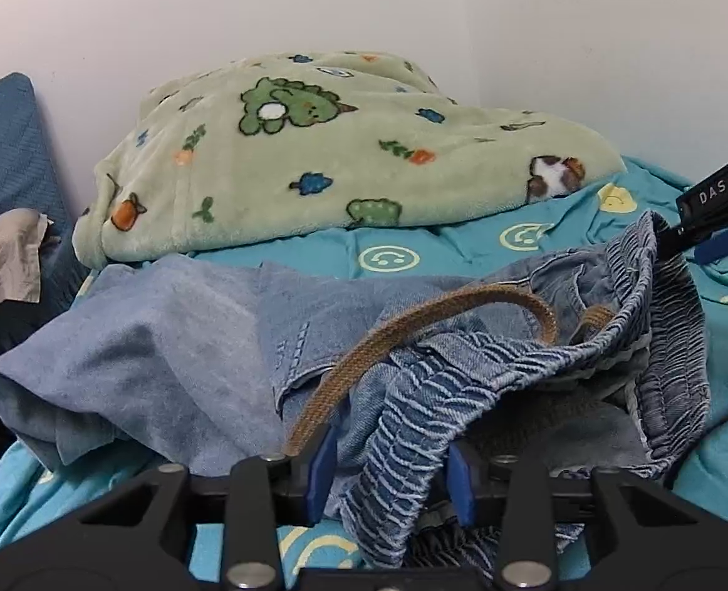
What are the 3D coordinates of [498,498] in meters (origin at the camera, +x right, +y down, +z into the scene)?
(0.028, 0.043, 0.089)

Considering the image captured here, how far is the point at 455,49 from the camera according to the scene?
3.934 ft

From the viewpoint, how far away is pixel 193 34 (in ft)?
3.286

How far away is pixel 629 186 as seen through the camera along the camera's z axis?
0.572 m

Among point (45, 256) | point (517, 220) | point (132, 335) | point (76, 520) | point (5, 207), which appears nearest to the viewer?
point (76, 520)

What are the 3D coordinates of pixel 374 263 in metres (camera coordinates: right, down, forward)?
(0.011, -0.036, 0.518)

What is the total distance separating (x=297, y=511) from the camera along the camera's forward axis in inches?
3.60

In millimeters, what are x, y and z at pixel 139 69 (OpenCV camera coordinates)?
(-582, -589, 999)

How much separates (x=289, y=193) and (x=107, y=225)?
28.2cm

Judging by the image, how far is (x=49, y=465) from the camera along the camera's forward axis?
0.868 ft

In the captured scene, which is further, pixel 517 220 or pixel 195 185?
pixel 195 185

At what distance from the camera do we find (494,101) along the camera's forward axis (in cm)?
122.3

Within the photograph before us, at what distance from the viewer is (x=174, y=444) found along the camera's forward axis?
232 millimetres

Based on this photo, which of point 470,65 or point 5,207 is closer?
point 5,207

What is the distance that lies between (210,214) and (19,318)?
0.535m

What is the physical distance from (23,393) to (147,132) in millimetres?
668

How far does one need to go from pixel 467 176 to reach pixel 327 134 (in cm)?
21.8

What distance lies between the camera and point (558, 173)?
1.951ft

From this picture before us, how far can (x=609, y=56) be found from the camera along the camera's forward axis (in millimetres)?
734

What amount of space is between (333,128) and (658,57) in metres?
0.582

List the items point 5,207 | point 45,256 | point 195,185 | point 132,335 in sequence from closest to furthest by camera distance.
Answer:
point 132,335, point 195,185, point 45,256, point 5,207

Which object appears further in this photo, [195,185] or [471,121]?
[471,121]

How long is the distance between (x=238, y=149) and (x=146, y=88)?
2.018 feet
